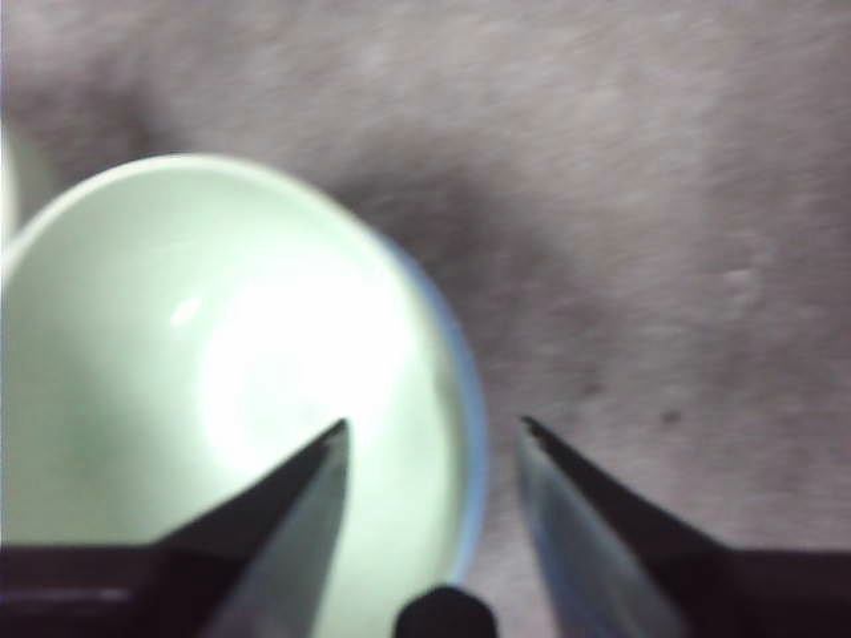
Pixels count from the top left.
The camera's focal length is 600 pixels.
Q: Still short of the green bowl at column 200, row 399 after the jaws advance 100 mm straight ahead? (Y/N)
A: N
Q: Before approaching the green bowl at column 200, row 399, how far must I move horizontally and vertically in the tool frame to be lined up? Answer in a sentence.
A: It's 7.8 cm left and 2.6 cm down in the gripper's frame.
